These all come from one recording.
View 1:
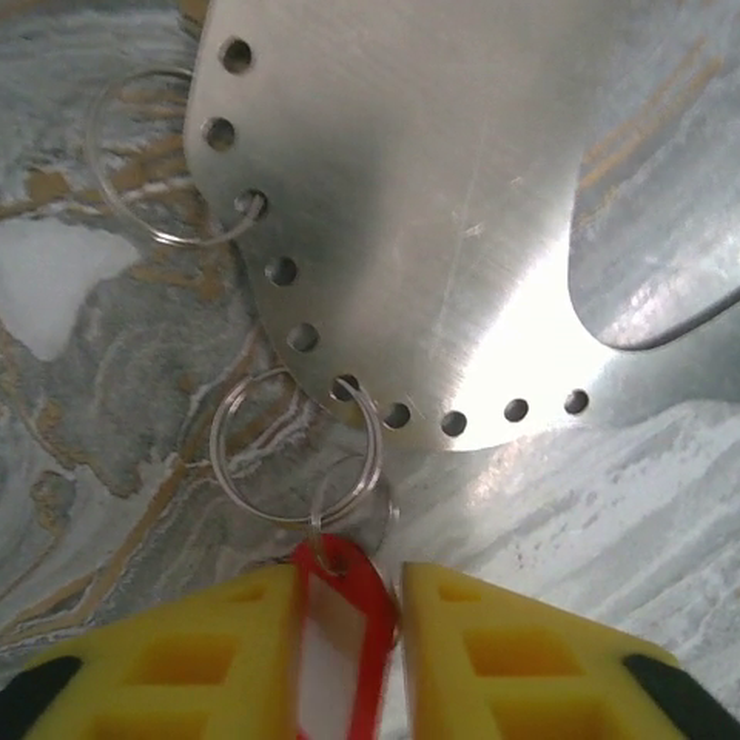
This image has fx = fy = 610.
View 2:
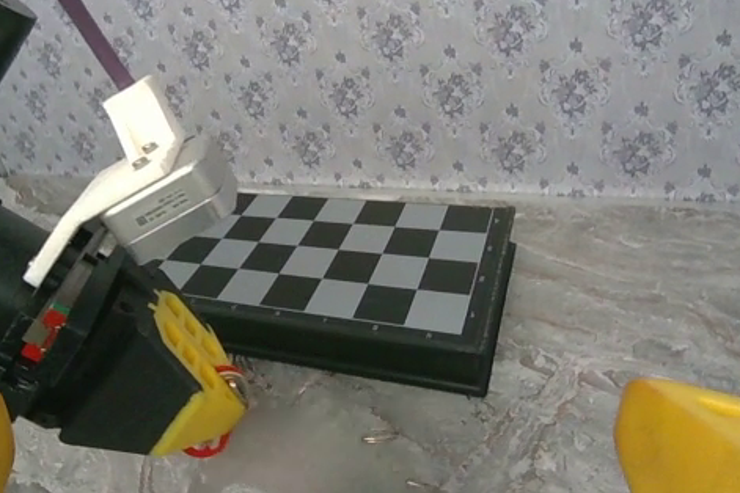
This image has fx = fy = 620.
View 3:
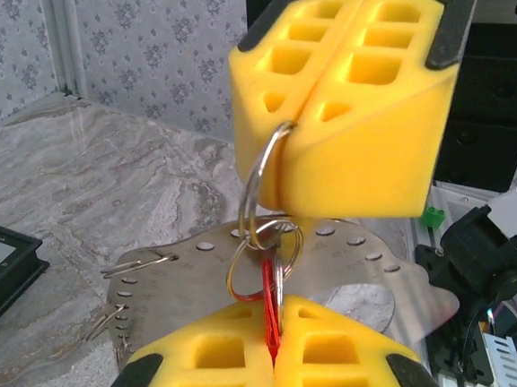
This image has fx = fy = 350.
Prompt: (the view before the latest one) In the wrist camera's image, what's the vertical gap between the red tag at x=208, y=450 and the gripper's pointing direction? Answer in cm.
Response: 14.9 cm down.

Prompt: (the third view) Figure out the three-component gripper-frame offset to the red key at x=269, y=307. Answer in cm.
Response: 0.1 cm left, 1.6 cm up, 1.2 cm back.

